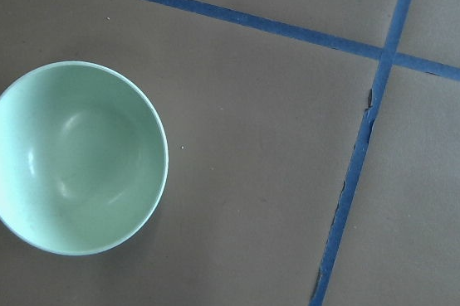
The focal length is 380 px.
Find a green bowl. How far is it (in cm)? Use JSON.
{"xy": [73, 154], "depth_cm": 30.8}
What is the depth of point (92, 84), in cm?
27.8
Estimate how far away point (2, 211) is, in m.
0.273
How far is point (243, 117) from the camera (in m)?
0.311
